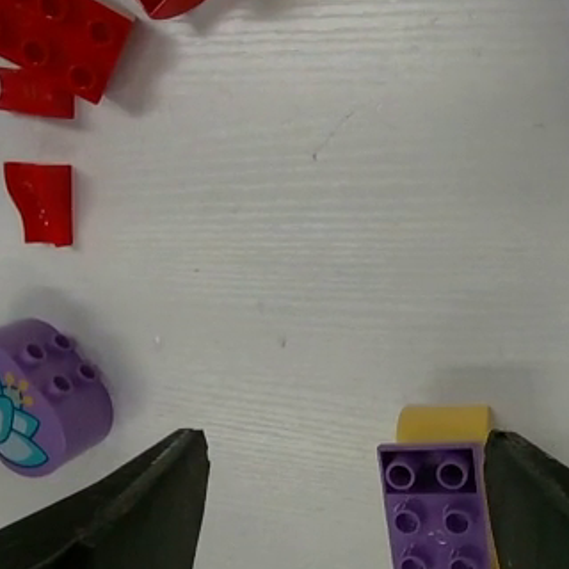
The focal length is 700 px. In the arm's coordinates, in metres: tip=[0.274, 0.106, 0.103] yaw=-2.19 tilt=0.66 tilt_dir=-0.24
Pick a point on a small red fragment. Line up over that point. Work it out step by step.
Small red fragment: pixel (38, 189)
Where the gripper would land: (429, 336)
Error right in the picture ≈ -0.147 m
Error up in the picture ≈ 0.051 m
Picture right, in the arm's axes = (cos(yaw), sin(yaw)) = (cos(-2.19), sin(-2.19)) = (-0.580, -0.814)
Picture up, in the arm's axes = (-sin(yaw), cos(yaw)) = (0.814, -0.580)
Move = error right × picture right + error up × picture up = -0.147 × (-0.580, -0.814) + 0.051 × (0.814, -0.580) = (0.127, 0.090) m
New position = tip + move = (0.274, 0.106) + (0.127, 0.090) = (0.401, 0.196) m
Distance to move = √(0.127² + 0.090²) = 0.156 m
Lined up already (within 0.02 m)? 0.156 ≥ 0.02, so no
